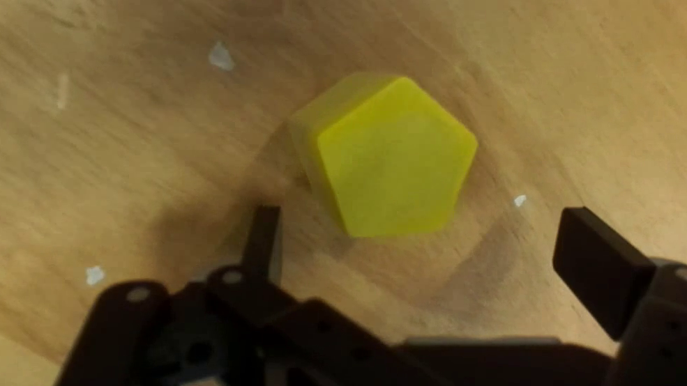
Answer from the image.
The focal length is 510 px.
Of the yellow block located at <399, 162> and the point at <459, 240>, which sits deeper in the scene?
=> The point at <459, 240> is further.
